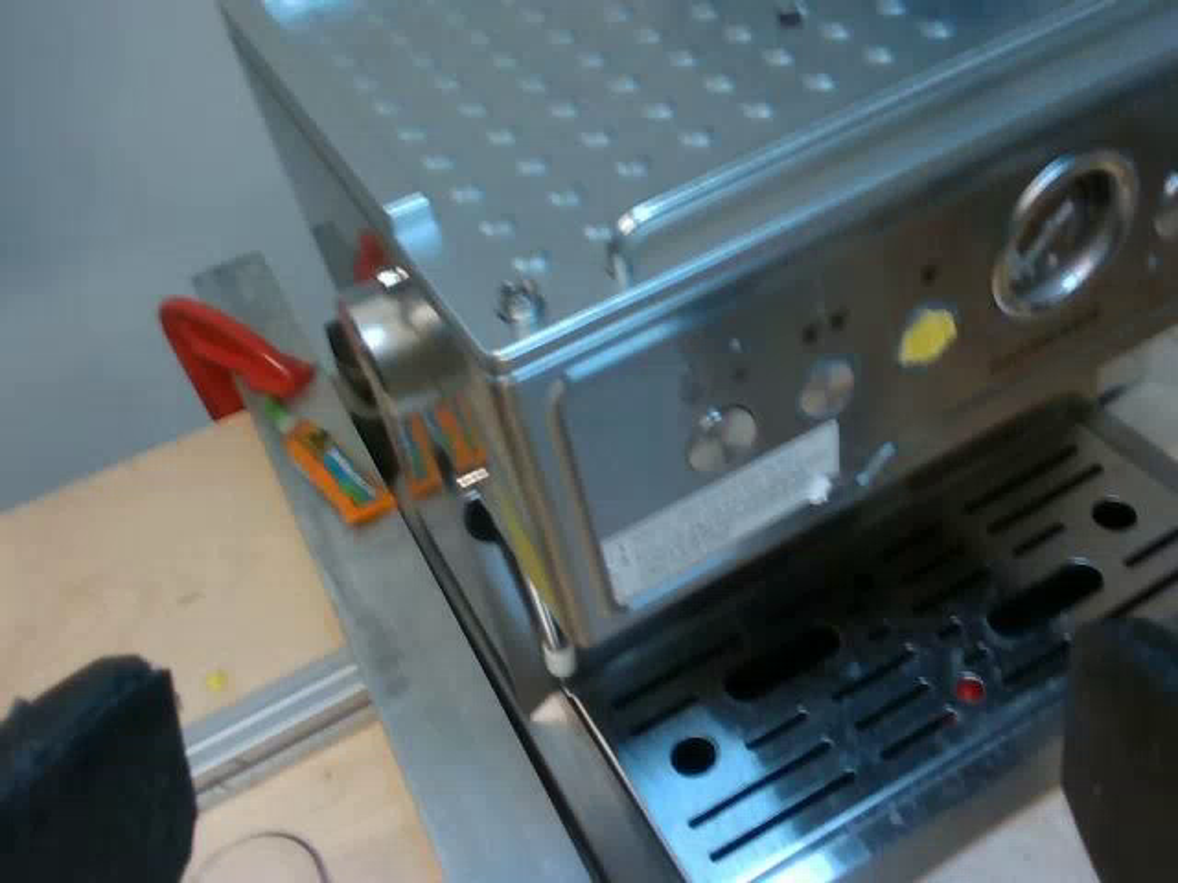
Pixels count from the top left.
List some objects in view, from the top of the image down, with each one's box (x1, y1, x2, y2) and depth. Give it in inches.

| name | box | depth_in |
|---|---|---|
| silver espresso machine | [223, 0, 1178, 883] | 9.9 |
| red clamp | [160, 298, 315, 419] | 26.0 |

